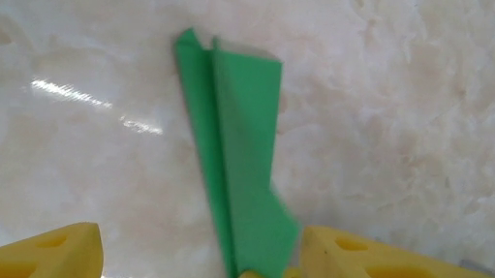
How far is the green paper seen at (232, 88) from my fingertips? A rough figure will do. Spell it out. One hundred thirty-eight millimetres.
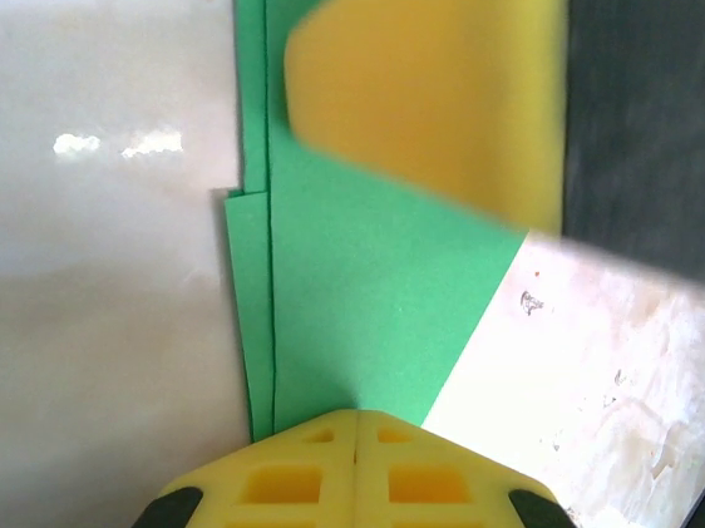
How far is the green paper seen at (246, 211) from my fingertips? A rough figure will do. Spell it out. Forty-nine millimetres.
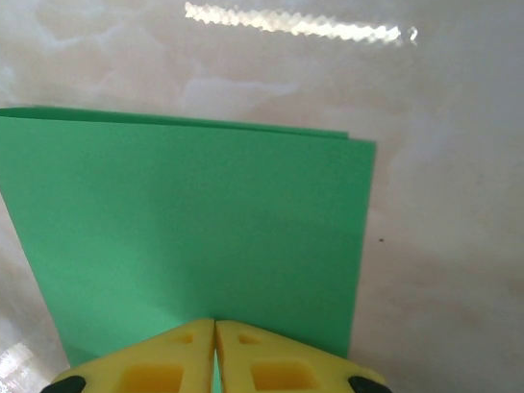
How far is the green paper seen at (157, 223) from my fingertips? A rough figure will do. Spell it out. Thirty-three millimetres.
